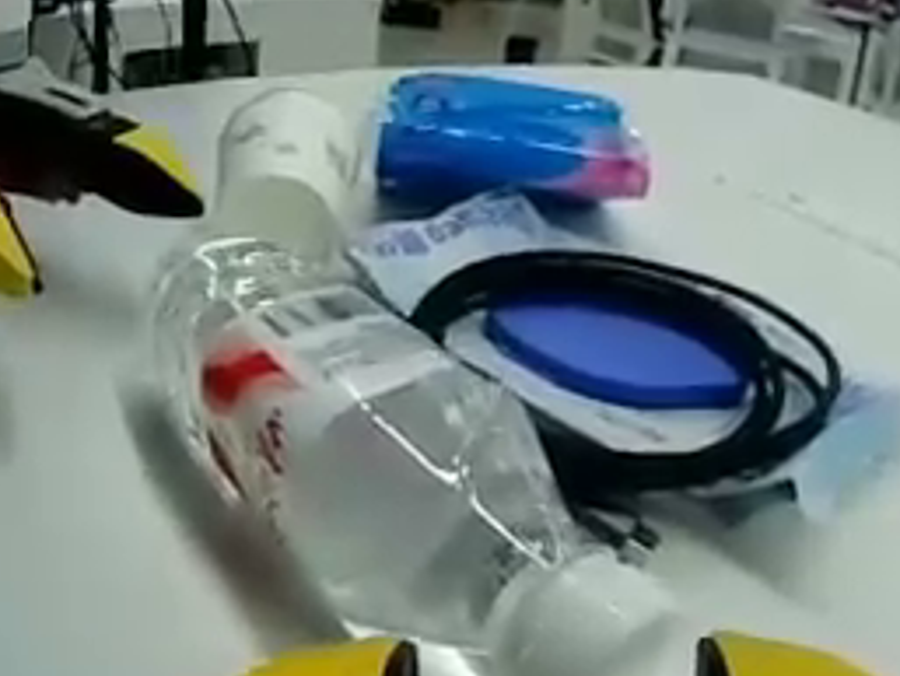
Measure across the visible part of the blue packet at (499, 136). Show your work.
Physical span ≈ 12.5 cm
Edges: (378, 142), (630, 131)
Span in pixels = sqrt((630 - 378)^2 + (142 - 131)^2) = 252 px
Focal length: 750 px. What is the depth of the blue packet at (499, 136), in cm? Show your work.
Depth = focal length * physical span / span in pixels = 750 * 12.5 / 252 = 37.2 cm
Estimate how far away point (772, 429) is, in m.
0.210
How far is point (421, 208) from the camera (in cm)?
38.4
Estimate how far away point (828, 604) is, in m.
0.174
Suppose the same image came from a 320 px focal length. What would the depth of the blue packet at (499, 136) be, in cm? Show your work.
Depth = focal length * physical span / span in pixels = 320 * 12.5 / 252 = 15.9 cm
